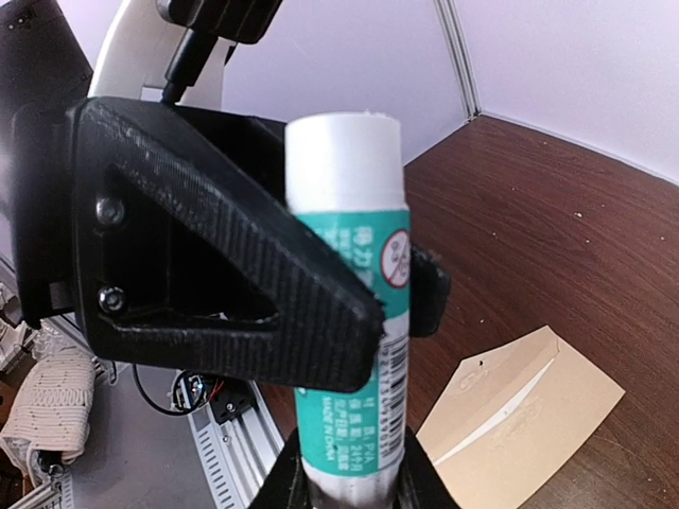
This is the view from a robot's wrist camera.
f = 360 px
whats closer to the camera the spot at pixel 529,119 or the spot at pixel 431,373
The spot at pixel 431,373
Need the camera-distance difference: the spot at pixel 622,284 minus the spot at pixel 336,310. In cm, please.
31.7 cm
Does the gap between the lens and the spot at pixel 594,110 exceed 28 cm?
Yes
